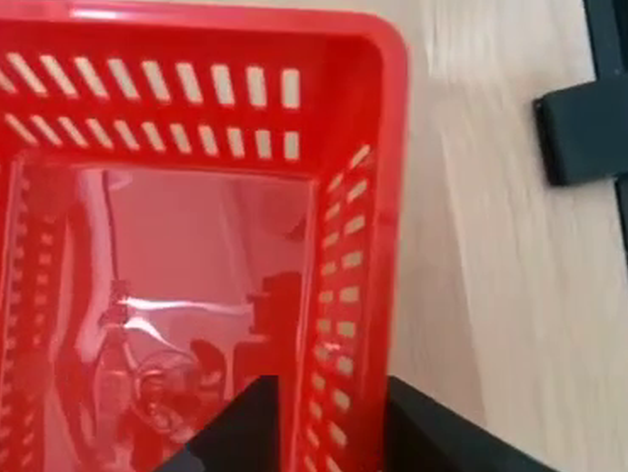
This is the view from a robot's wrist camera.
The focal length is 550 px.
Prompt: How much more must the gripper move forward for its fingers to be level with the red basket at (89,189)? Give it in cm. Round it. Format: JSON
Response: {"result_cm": 6}

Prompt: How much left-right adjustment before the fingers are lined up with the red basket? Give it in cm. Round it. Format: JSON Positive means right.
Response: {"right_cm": -6}

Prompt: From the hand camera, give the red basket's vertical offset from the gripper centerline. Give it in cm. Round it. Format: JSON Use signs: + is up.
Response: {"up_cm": 3}

